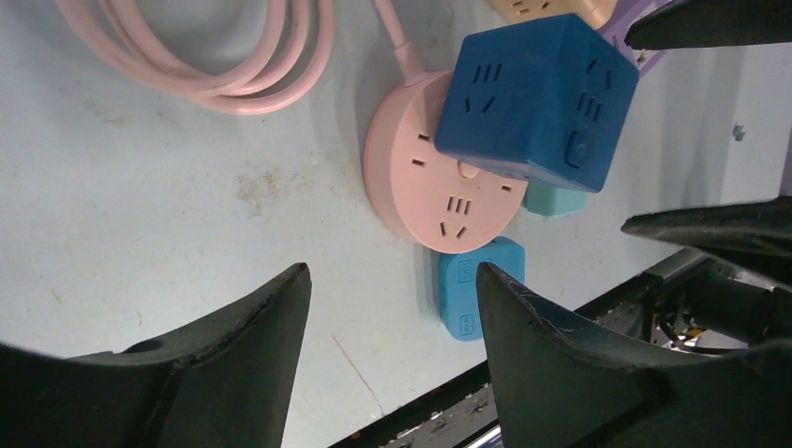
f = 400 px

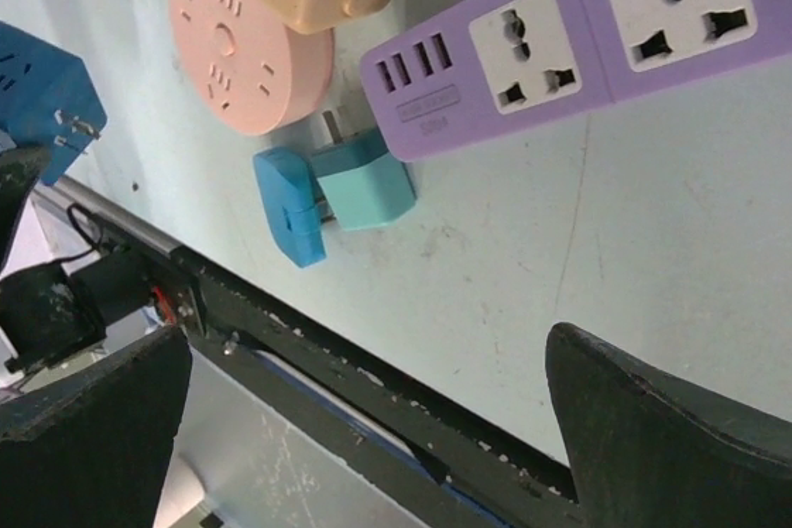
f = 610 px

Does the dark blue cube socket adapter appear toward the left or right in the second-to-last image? right
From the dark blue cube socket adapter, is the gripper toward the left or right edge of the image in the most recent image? right
